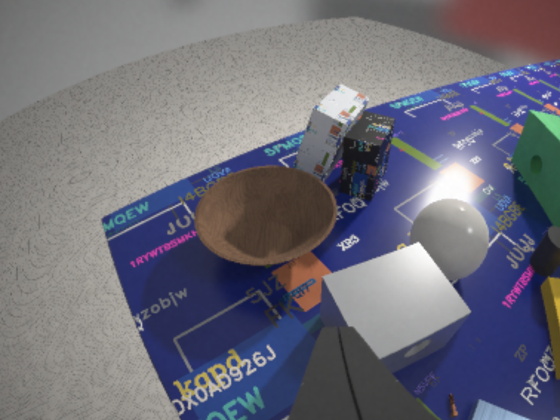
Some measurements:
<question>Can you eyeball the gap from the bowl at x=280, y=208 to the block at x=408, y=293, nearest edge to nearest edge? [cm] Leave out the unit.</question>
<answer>3.0</answer>
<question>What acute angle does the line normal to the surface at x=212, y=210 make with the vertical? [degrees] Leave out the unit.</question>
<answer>50</answer>
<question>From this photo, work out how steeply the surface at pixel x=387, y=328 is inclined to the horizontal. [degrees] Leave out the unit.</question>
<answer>0</answer>
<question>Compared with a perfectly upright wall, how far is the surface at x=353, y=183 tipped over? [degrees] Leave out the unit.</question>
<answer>0</answer>
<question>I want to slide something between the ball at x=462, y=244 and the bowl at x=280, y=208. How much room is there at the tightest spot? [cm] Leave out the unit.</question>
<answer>6.3</answer>
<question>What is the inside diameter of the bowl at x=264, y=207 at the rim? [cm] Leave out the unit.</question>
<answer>11.6</answer>
